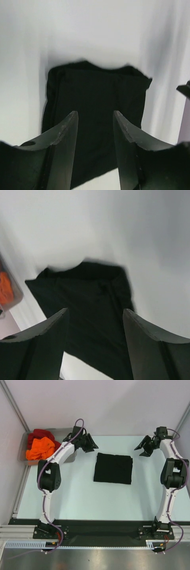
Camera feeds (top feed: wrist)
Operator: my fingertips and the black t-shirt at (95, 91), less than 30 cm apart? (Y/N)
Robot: Y
